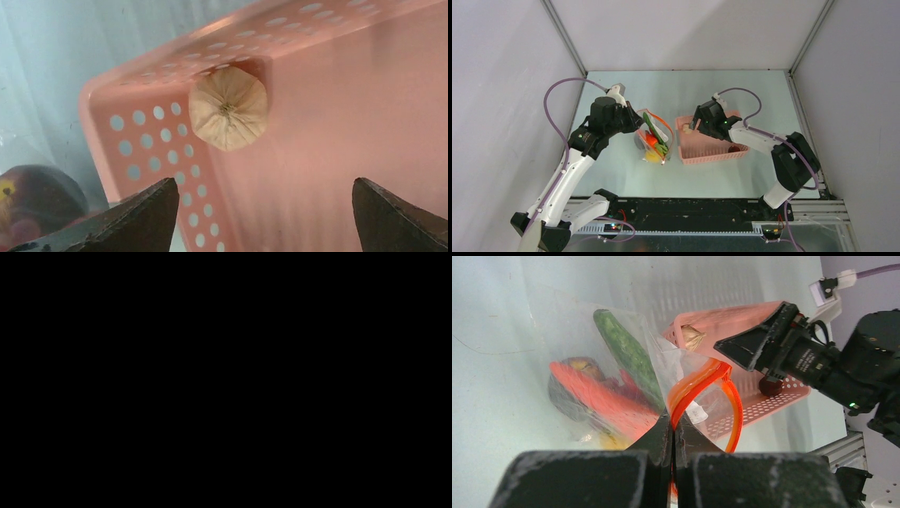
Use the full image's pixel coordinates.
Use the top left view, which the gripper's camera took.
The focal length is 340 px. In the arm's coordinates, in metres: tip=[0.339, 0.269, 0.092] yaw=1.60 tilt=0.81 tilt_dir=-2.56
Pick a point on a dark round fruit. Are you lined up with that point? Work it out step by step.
Dark round fruit: at (26, 198)
Spot straight below the gripper: (320, 153)
Error right in the image ≈ -0.214 m
Error up in the image ≈ -0.047 m
Image right, in the arm's axes = (cos(yaw), sin(yaw)) = (cos(1.60), sin(1.60)) = (-0.029, 1.000)
Image up, in the arm's axes = (-sin(yaw), cos(yaw)) = (-1.000, -0.029)
Move = error right · image right + error up · image up = -0.214 · (-0.029, 1.000) + (-0.047) · (-1.000, -0.029) = (0.053, -0.213) m
New position = tip + move = (0.339, 0.269) + (0.053, -0.213) = (0.392, 0.056) m
Length of the move = √(0.053² + (-0.213)²) = 0.219 m
Lined up (within 0.02 m)? 0.219 ≥ 0.02, so no
